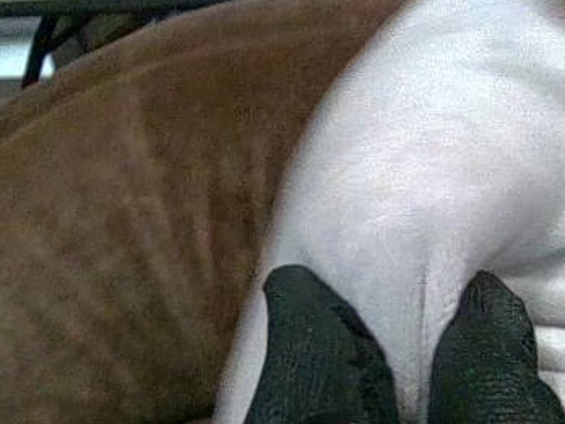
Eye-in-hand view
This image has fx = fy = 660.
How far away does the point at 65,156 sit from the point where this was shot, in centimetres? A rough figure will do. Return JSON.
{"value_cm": 58}
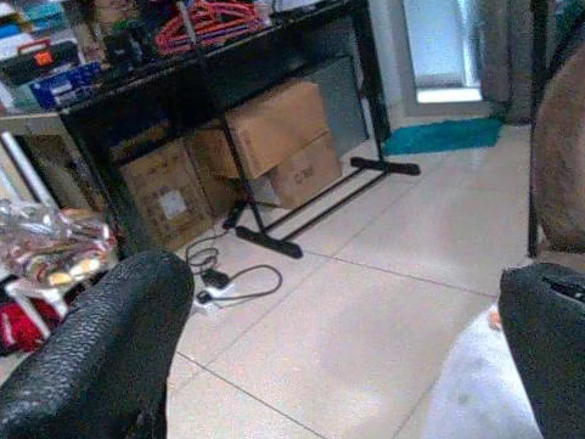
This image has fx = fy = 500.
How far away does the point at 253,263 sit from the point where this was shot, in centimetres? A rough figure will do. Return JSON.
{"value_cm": 172}
